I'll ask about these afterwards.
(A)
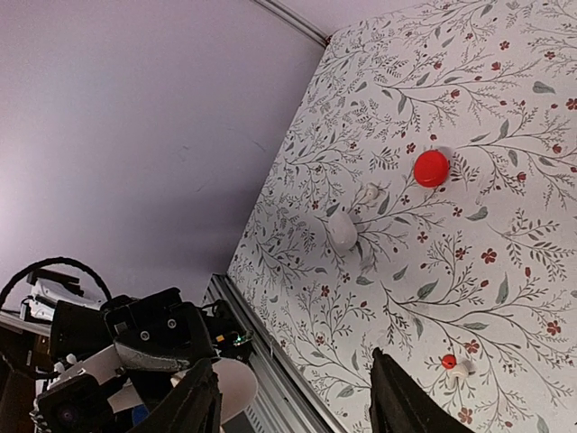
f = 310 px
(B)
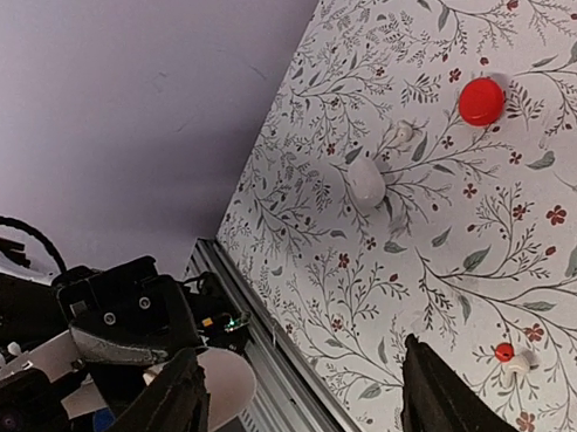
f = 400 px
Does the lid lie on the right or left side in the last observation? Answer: right
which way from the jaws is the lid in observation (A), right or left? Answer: right
